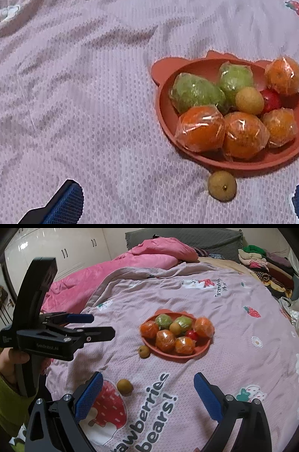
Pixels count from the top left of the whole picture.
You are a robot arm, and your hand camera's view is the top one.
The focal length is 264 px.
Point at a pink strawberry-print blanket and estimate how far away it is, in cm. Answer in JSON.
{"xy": [59, 78], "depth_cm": 23.8}
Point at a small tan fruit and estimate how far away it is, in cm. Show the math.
Position in the image: (249, 100)
Endpoints: (235, 97), (264, 103)
Size in pixels = sqrt((264 - 235)**2 + (103 - 97)**2) = 30 px
True size ~ 2.6 cm
Distance from the camera = focal length * true size / size in pixels = 264 * 2.6 / 30 = 22.9 cm
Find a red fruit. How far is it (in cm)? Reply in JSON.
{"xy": [270, 99], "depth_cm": 25.5}
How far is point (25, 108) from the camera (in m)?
0.21
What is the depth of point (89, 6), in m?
0.32
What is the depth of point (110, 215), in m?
0.18
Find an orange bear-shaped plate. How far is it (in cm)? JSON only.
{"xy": [166, 117], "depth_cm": 23.2}
